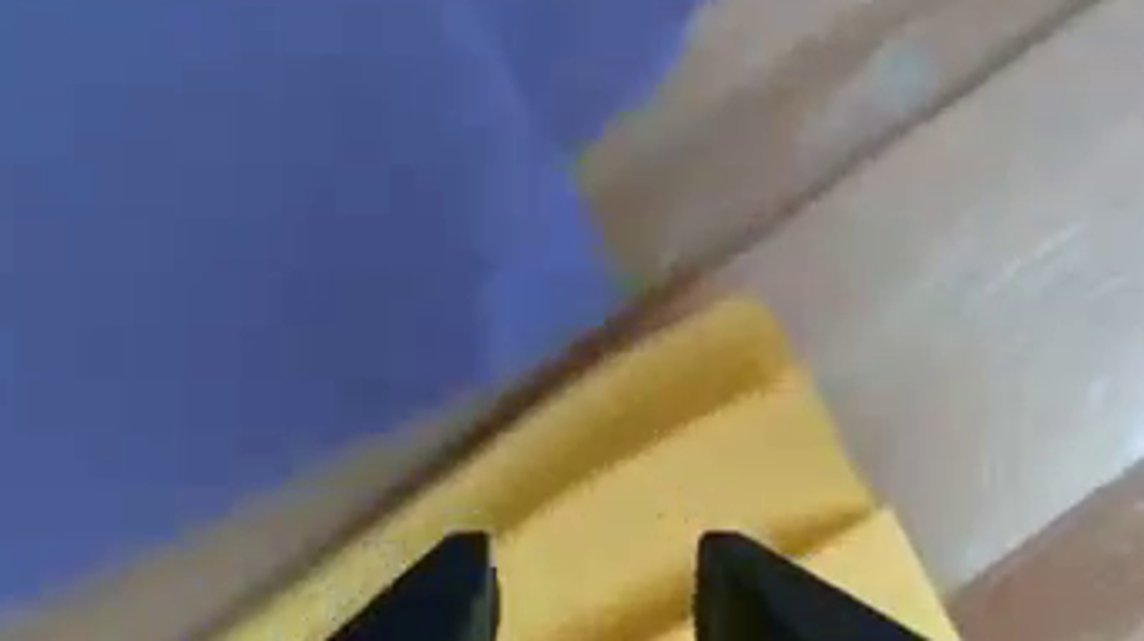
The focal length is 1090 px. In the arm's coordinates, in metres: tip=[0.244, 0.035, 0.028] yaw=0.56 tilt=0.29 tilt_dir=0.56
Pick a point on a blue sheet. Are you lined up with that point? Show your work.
Blue sheet: at (8, 122)
Spot straight below the gripper: (527, 491)
Offset right in the picture ~ -0.052 m
Offset up in the picture ~ 0.045 m
Picture right, in the arm's axes = (cos(yaw), sin(yaw)) = (cos(0.56), sin(0.56)) = (0.847, 0.531)
Picture up, in the arm's axes = (-sin(yaw), cos(yaw)) = (-0.531, 0.847)
Move = offset right * picture right + offset up * picture up = -0.052 * (0.847, 0.531) + 0.045 * (-0.531, 0.847) = (-0.068, 0.011) m
Goal = tip + move = (0.244, 0.035) + (-0.068, 0.011) = (0.176, 0.046) m
Length of the move = sqrt((-0.068)**2 + 0.011**2) = 0.069 m
Lined up (within 0.02 m)? 0.069 >= 0.02, so no
